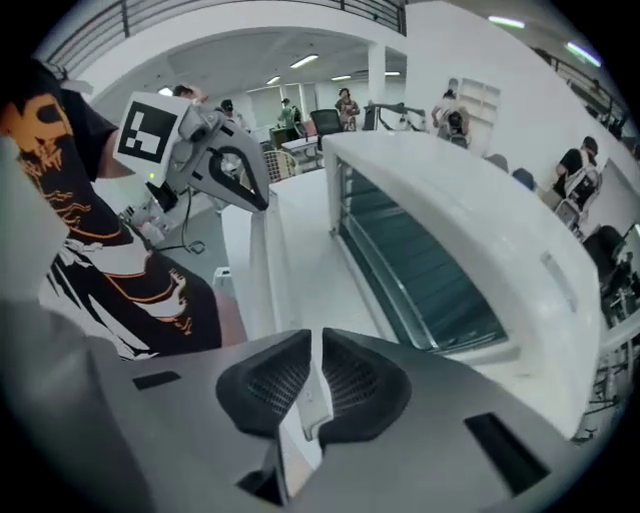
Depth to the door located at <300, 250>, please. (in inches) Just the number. 16.4
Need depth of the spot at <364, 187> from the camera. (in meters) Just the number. 0.310
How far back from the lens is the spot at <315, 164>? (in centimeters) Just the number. 241.7
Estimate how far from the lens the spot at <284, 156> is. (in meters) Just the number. 1.252
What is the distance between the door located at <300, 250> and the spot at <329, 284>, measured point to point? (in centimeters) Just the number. 12.9
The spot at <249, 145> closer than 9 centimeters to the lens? no
